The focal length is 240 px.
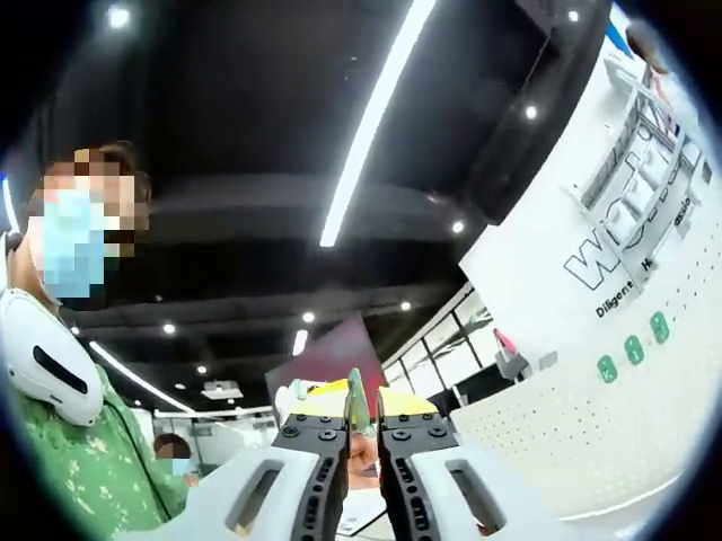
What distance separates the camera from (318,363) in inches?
32.39

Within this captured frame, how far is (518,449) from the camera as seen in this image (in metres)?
0.297

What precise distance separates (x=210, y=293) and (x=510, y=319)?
3568 millimetres

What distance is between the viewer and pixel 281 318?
10.461 ft

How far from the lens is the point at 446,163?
2.190m

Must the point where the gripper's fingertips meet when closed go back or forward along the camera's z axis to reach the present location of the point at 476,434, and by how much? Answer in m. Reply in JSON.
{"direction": "forward", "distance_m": 0.267}

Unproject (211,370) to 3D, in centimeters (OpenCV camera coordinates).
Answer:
(-297.1, 177.2, 369.5)

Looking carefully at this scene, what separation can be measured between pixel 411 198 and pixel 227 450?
7.291m

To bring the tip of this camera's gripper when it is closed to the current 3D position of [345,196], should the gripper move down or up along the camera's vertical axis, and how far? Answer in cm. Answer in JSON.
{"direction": "up", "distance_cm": 63.6}

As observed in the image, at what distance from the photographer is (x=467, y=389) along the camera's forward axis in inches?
134.36

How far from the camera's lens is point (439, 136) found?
194.5 centimetres

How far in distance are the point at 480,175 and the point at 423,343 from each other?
3597 mm

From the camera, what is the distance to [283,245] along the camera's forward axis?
2.335 meters

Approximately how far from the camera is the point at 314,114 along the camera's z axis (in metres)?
1.526

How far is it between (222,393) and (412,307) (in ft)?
14.615

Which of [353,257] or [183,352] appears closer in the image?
[353,257]

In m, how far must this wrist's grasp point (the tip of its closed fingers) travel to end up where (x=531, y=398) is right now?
0.355

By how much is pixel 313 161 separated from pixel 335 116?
0.445 metres

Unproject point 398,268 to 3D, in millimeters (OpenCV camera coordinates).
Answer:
(456, -137, 3178)

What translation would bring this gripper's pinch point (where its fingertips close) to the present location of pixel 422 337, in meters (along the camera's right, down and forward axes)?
(1.206, 1.181, 4.711)

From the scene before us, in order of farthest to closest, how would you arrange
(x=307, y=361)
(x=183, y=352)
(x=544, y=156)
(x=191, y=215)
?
(x=183, y=352), (x=544, y=156), (x=191, y=215), (x=307, y=361)

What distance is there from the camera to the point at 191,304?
7.958ft

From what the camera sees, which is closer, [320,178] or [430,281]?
[320,178]

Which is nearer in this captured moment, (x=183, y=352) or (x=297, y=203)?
(x=297, y=203)

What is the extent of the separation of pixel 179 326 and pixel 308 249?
2.262 m

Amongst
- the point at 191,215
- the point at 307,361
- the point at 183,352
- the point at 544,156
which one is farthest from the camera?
the point at 183,352

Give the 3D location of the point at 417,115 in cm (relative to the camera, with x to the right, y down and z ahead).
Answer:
(47.8, -147.2, 174.2)
